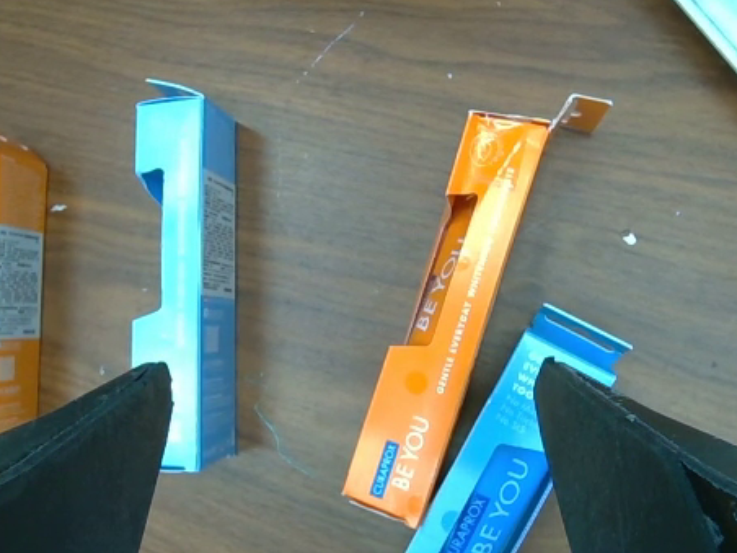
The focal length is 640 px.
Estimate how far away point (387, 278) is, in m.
0.286
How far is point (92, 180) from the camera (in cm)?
32.6
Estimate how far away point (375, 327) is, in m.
0.286
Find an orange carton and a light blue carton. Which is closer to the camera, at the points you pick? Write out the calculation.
Orange carton: at (426, 374), depth ≈ 24.2 cm
Light blue carton: at (186, 137), depth ≈ 27.1 cm
Compare the depths: 24.2 < 27.1
Closer: orange carton
